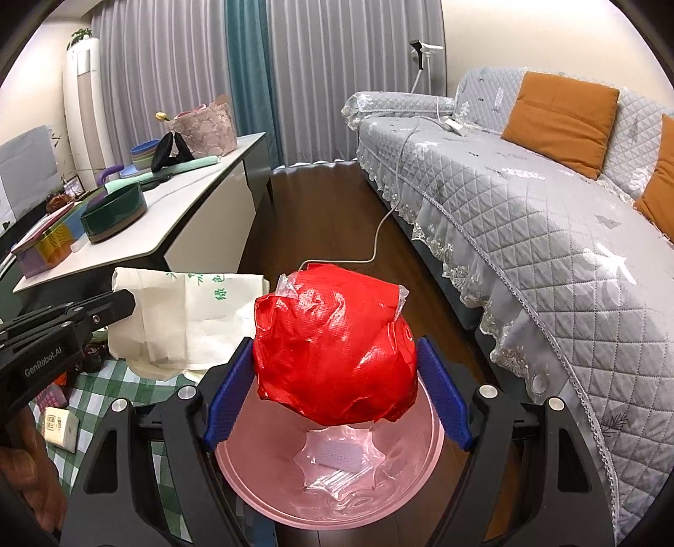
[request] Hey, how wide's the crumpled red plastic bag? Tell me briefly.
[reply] The crumpled red plastic bag: about 6.9 cm.
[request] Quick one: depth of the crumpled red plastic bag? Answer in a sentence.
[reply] I'd say 9.9 cm.
